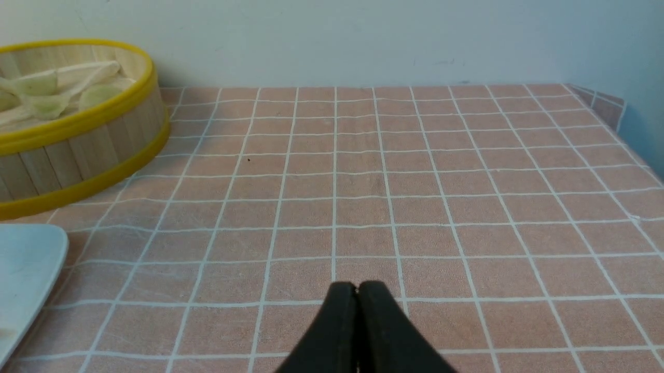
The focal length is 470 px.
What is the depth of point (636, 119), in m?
0.663
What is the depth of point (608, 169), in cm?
46.2
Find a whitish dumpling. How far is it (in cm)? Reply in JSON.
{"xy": [100, 92], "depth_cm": 48.3}
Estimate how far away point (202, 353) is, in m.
0.305
